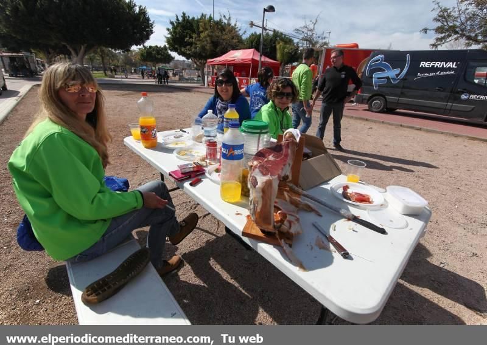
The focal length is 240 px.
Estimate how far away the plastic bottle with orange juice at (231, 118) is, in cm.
229.1
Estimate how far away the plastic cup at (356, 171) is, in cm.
189.2
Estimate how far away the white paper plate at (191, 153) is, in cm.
227.3
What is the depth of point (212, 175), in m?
1.798
